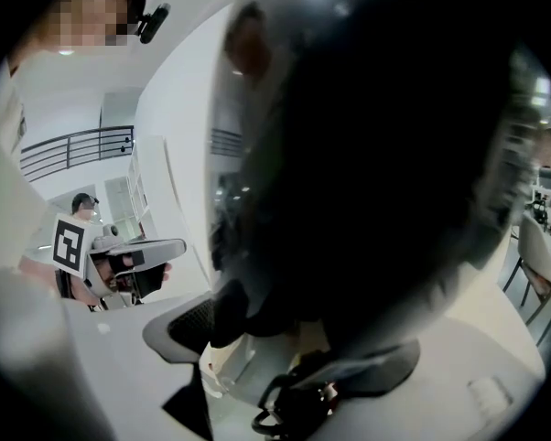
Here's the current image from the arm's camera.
the spot at (199,185) camera range	90 cm
depth to the spot at (177,212)	108 cm
distance from the spot at (177,212) to the spot at (202,228)	33 cm
the spot at (202,228) camera distance	103 cm
